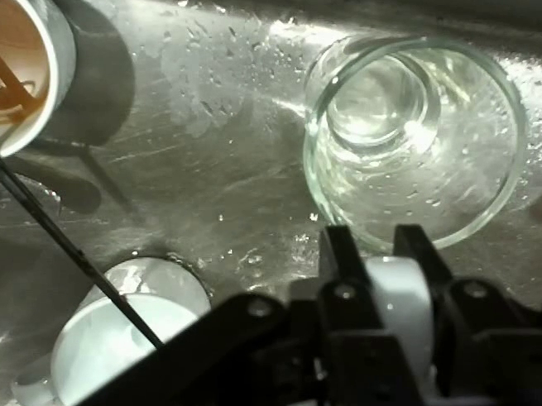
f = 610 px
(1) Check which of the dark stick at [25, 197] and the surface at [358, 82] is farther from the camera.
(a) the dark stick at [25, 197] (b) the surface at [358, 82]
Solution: (b) the surface at [358, 82]
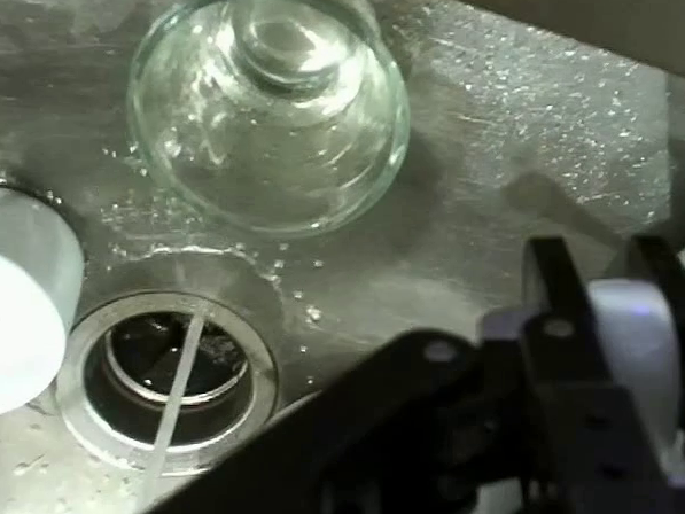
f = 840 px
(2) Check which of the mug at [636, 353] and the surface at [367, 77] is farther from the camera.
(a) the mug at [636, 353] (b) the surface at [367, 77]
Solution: (b) the surface at [367, 77]
